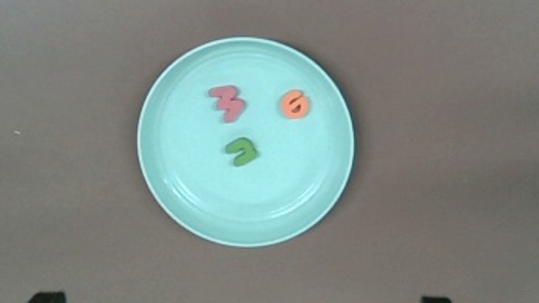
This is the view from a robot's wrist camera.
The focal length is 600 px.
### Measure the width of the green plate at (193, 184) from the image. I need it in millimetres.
approximately 198 mm

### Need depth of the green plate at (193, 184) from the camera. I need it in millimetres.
approximately 576 mm

